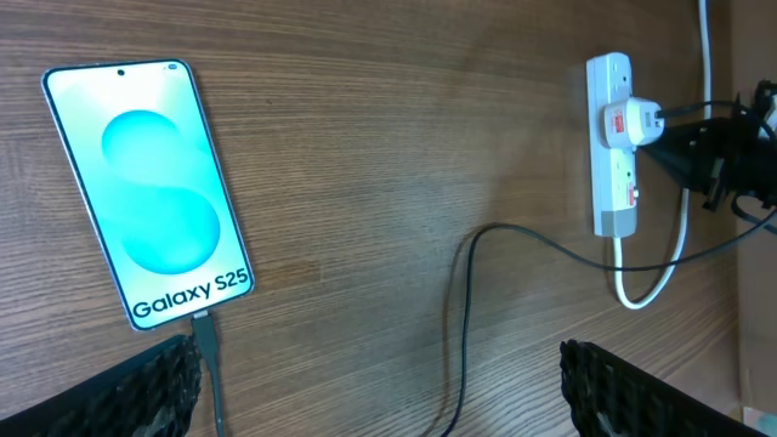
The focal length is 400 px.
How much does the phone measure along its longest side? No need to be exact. Approximately 14 centimeters.
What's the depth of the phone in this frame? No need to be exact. The camera is 21 centimeters from the phone.
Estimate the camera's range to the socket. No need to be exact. Looks like 42 centimeters.
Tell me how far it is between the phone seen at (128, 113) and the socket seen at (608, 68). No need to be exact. I'd say 45 centimeters.
